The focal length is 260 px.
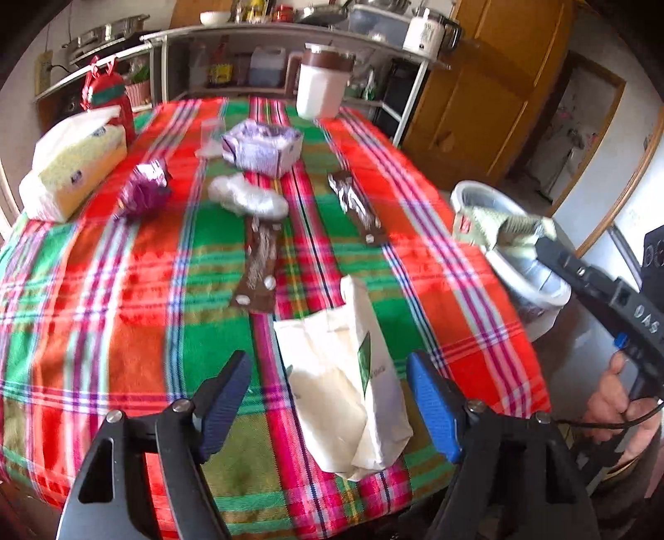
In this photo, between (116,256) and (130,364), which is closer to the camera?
(130,364)

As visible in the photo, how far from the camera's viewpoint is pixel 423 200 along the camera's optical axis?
272mm

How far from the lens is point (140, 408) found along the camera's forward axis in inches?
3.89

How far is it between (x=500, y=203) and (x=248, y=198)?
42.8 cm

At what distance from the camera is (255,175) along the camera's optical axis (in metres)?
0.23

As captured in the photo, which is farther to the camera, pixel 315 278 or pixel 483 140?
pixel 483 140

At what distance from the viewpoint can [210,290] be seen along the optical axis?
15.2cm

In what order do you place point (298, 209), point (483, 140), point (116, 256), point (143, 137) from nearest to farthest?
point (116, 256), point (298, 209), point (143, 137), point (483, 140)

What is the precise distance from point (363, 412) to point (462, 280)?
161mm

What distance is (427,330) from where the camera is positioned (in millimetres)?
168

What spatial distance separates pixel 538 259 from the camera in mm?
130

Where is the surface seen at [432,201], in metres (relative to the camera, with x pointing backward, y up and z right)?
(-0.274, 0.100, 0.123)

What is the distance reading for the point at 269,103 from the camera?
38.0 cm

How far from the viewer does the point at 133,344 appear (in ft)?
0.38

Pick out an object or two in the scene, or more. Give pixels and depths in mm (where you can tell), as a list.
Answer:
- clear plastic wad [246,199]
- white paper bag [352,386]: 109 mm
- small box [261,149]: 208 mm

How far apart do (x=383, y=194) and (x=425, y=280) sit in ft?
0.37

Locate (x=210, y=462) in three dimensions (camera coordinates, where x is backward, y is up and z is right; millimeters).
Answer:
(-94, -87, -58)

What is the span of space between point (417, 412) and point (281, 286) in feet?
0.38
